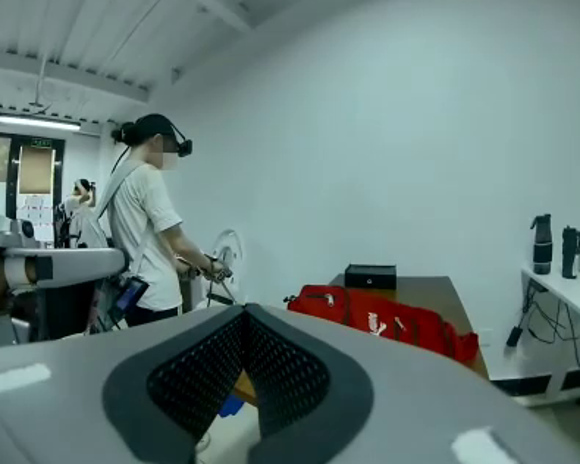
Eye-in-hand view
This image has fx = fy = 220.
farther of the red backpack at 381,313 and point 428,52 - point 428,52
d(point 93,124, the red backpack at 381,313) - 485 cm
distance from camera to point 93,124 - 274 cm
